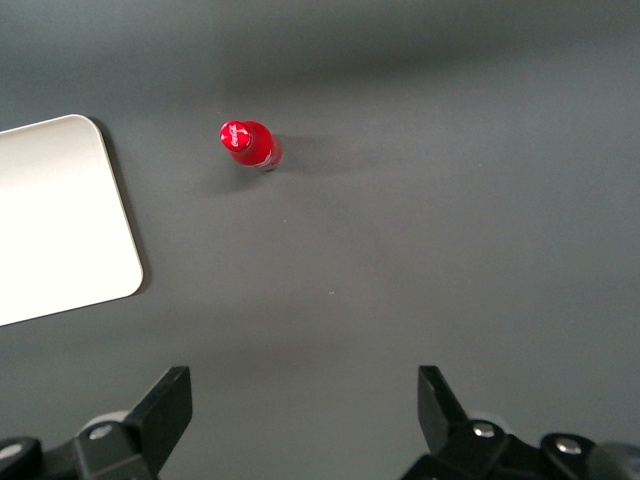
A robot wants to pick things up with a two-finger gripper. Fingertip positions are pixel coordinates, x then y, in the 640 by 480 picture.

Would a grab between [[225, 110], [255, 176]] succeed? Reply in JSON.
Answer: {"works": true}

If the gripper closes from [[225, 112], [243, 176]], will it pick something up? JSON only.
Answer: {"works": true}

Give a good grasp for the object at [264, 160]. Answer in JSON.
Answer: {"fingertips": [[207, 144], [281, 142]]}

